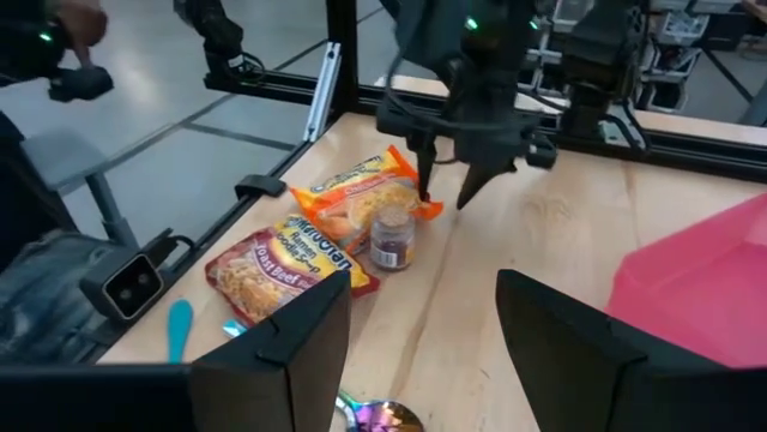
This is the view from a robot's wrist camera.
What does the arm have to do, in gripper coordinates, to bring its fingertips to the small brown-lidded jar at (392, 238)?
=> 0.5 cm to the left, 8.3 cm down, 22.1 cm forward
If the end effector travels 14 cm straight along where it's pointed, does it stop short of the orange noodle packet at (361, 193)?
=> yes
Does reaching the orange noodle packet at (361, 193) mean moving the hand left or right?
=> left
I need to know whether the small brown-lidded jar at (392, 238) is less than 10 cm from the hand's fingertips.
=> no
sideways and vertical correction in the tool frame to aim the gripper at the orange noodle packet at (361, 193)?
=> 3.6 cm to the left, 6.2 cm down
